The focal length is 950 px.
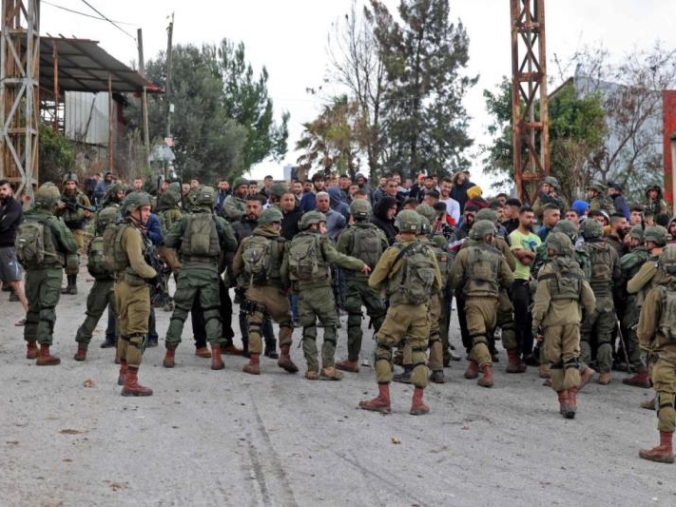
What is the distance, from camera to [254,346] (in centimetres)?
1052

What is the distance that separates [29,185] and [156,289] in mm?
12844

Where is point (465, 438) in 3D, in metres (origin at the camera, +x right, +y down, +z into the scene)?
(1.13, 1.63, 8.38)

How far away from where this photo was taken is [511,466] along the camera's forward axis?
7519mm

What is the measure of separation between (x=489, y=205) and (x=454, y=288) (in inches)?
94.3

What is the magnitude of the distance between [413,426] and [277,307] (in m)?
2.66

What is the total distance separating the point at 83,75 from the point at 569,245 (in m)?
24.8

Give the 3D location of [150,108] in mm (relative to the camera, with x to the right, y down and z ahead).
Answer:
(-9021, -6961, 45751)

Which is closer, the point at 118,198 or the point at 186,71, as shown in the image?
the point at 118,198

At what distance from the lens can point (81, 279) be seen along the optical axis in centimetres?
1925

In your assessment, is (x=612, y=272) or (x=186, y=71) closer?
(x=612, y=272)

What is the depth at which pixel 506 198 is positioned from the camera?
532 inches

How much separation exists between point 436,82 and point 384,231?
39250 mm

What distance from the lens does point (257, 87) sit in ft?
213

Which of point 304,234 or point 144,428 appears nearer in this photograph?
point 144,428

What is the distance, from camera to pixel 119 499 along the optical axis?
625 cm

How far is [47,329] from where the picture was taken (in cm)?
1057

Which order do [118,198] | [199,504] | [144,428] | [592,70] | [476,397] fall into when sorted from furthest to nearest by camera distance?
[592,70], [118,198], [476,397], [144,428], [199,504]

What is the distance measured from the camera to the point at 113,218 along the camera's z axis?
10.6m

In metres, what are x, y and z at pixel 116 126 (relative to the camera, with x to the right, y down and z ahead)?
(-9.38, -5.35, 40.22)

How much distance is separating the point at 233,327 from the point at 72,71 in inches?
786

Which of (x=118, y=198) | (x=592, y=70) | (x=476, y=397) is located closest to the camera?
(x=476, y=397)

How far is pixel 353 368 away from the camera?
1109 cm
